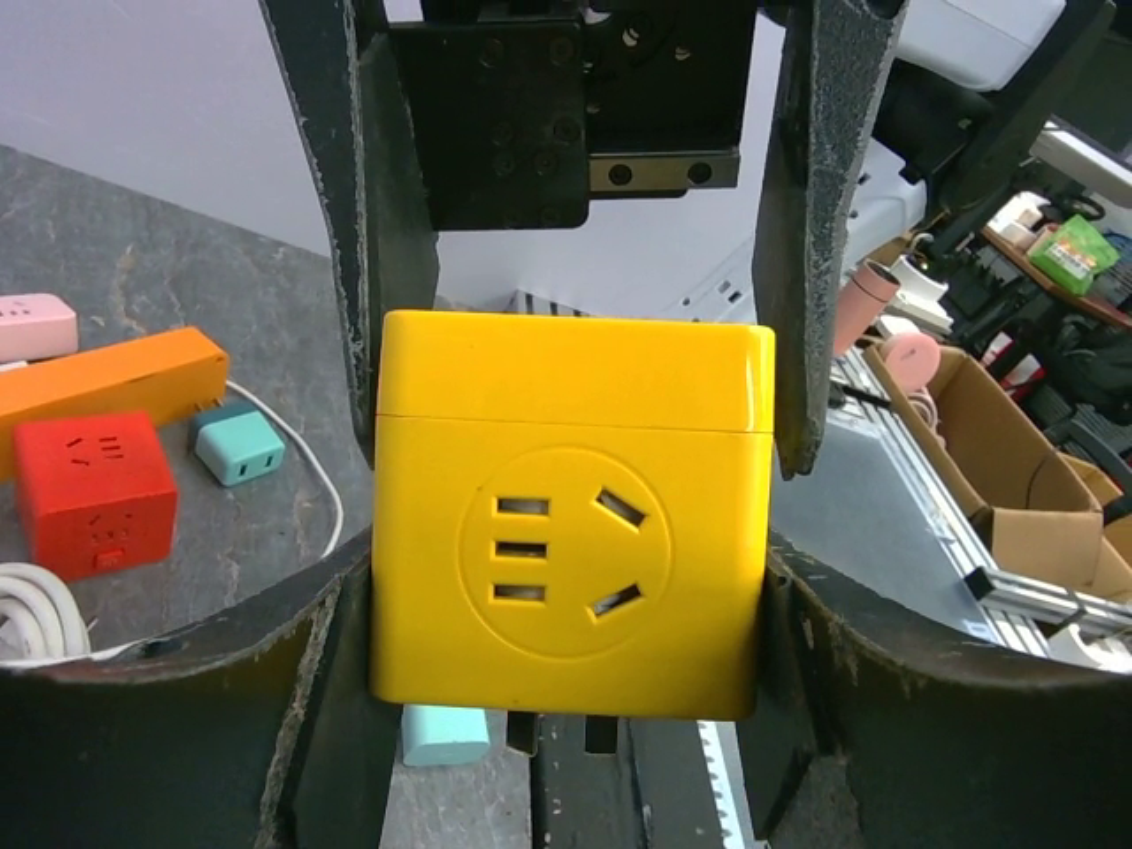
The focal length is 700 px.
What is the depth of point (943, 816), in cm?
6.1
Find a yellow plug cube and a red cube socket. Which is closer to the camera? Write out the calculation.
Yellow plug cube: at (575, 464), depth ≈ 10.0 cm
Red cube socket: at (96, 487), depth ≈ 32.9 cm
Depths: 10.0 < 32.9
Answer: yellow plug cube
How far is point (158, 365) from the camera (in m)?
0.413
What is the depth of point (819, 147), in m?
0.118
